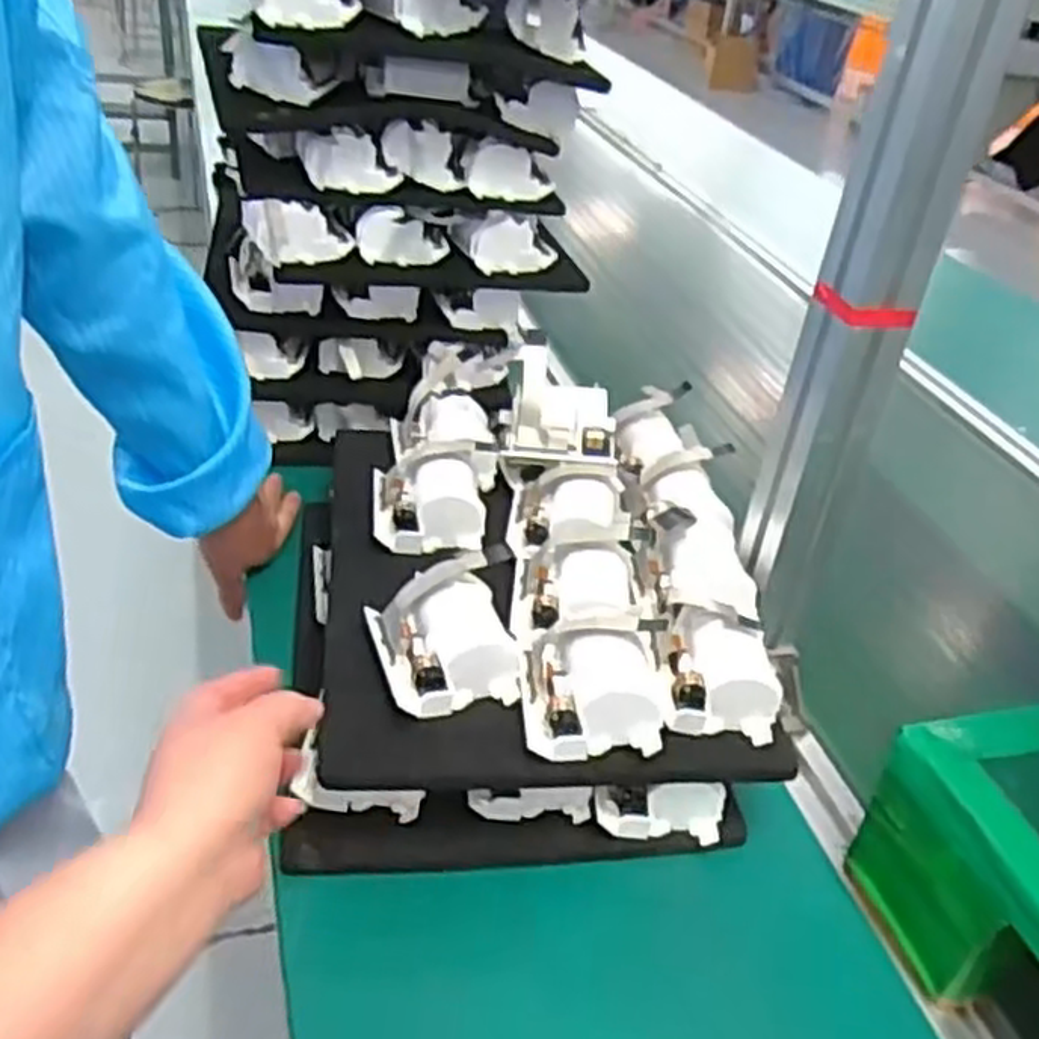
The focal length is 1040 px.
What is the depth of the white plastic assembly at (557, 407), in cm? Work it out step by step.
Opposite edges: (542, 345), (542, 464)
True size ~ 8.3 cm
Size in pixels = 464 - 345 = 119 px
Distance from the camera = focal length * true size / size in pixels = 1040 * 8.3 / 119 = 72.5 cm
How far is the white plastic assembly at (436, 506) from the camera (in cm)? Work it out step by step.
Opposite edges: (373, 506), (485, 506)
True size ~ 7.4 cm
Size in pixels = 485 - 373 = 112 px
Distance from the camera = focal length * true size / size in pixels = 1040 * 7.4 / 112 = 68.7 cm
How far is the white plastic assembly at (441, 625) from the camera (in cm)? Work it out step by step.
Opposite edges: (458, 554), (510, 705)
True size ~ 8.8 cm
Size in pixels = sqrt((510 - 458)**2 + (705 - 554)**2) = 160 px
Distance from the camera = focal length * true size / size in pixels = 1040 * 8.8 / 160 = 57.2 cm
